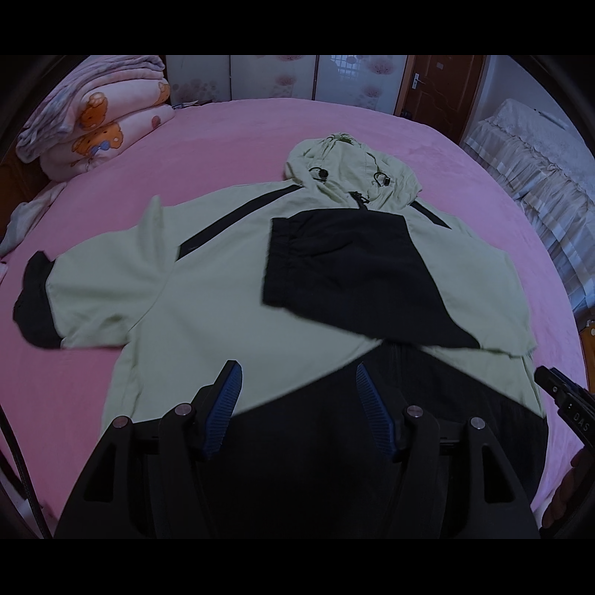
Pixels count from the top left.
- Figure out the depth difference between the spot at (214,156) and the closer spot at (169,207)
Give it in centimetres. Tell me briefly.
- Approximately 10.3 cm.
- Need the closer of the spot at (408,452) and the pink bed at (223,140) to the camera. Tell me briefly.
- I'd say the spot at (408,452).
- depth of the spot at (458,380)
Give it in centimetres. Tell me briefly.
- About 18.1 cm.
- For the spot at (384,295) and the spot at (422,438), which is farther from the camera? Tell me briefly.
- The farther one is the spot at (384,295).
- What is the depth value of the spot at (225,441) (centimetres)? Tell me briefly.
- Maybe 15.1 cm.
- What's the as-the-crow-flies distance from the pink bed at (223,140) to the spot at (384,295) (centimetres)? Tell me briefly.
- Looks like 57.0 cm.
